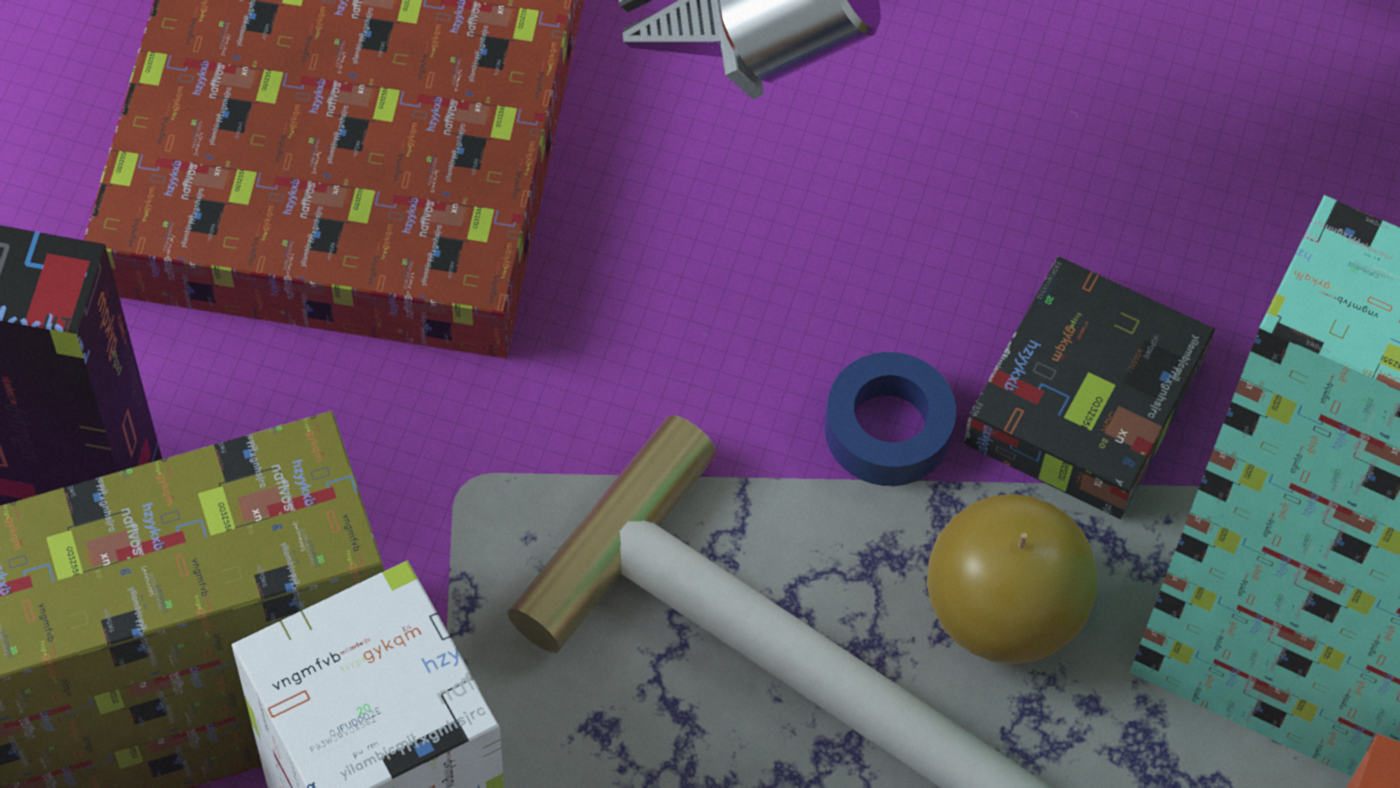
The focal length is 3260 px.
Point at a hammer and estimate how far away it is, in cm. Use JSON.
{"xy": [738, 616], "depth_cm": 132.2}
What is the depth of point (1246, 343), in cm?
141.5
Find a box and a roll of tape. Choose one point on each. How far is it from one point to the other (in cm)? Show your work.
Box: at (1088, 387), depth ≈ 136.9 cm
Roll of tape: at (901, 384), depth ≈ 138.7 cm
Gap across the image ≈ 7.8 cm
Depth gap = 138.7 - 136.9 = 1.8 cm
Distance = sqrt(gap across the image^2 + depth gap^2) = sqrt(7.8^2 + 1.8^2) = 8.0 cm
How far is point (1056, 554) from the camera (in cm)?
129.8
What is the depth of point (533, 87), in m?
1.416
